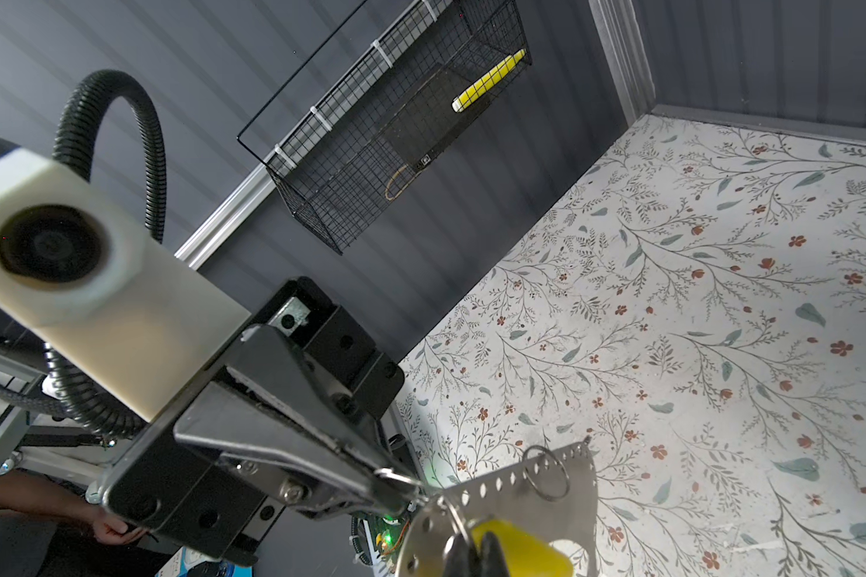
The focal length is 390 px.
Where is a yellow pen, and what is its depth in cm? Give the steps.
Pixel: (499, 71)
Opposite edges: (453, 108), (525, 50)
Size in the image = sqrt((525 - 453)^2 + (108 - 50)^2) = 92 px
Real size ≈ 12.1 cm
Distance = focal length * real size / size in the image = 390 * 12.1 / 92 = 51.3 cm
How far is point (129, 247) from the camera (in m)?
0.113
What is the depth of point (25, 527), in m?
0.989
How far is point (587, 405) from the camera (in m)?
0.515
